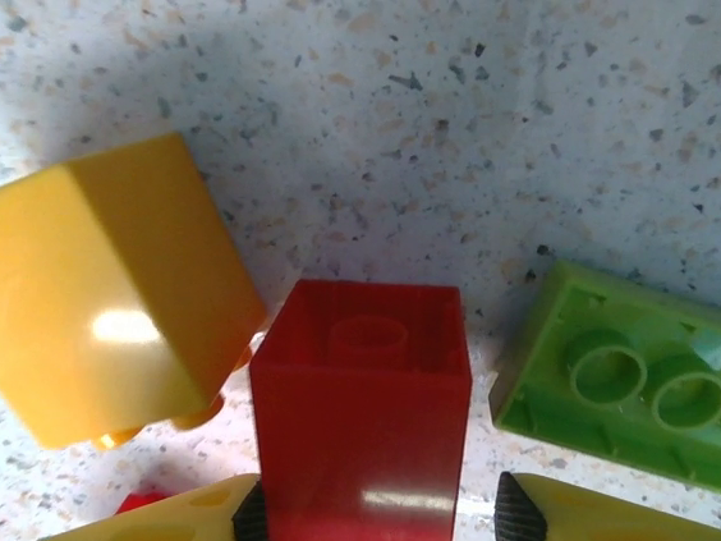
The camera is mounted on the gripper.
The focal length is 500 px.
(1) Looking at the front of a transparency of this image, is the square red lego @ (358,422) on the left or right of the yellow lego @ (102,288)?
Solution: right
(2) Suppose an object were set at the exact midpoint of the yellow lego @ (102,288) and the green oblong lego @ (652,384). Would it show up left of the yellow lego @ (102,288) in the image?
Solution: no
(3) To swap the green oblong lego @ (652,384) and the square red lego @ (358,422), which way should someone at the camera slide the square red lego @ (358,422), right or left?
Solution: right
(4) If you index the photo as a matrix with rows counted from the top, does the yellow lego @ (102,288) sit in an earlier row than the green oblong lego @ (652,384)?
Solution: yes
